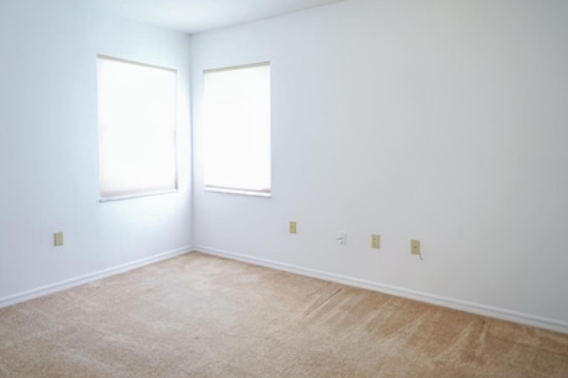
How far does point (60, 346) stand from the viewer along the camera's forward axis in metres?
2.54

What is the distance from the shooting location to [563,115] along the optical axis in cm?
259

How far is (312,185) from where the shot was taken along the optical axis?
148 inches

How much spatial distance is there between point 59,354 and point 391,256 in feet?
7.96

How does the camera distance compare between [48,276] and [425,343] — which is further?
[48,276]

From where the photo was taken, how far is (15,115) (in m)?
3.06

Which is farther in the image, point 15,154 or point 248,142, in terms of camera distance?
point 248,142

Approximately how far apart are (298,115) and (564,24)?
6.84ft

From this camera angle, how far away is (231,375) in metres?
2.24

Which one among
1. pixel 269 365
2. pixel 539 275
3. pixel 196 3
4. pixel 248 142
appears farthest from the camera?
pixel 248 142

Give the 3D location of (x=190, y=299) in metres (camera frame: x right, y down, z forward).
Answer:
(-0.74, 0.87, 3.28)

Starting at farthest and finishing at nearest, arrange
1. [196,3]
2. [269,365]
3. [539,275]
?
[196,3] > [539,275] > [269,365]

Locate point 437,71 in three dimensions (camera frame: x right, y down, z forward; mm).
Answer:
(1149, -884, 3000)

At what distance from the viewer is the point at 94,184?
3.67 meters

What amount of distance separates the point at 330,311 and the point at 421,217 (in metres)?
1.00

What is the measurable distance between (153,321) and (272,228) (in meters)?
1.51

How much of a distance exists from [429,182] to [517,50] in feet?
3.56

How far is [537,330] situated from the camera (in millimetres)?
2743

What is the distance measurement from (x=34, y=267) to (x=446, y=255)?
10.6ft

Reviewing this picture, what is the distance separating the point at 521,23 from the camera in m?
2.66

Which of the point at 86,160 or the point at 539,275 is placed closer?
the point at 539,275

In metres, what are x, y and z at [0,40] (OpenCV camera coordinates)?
(-2.11, -1.10, 2.93)

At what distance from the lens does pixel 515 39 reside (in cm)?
269
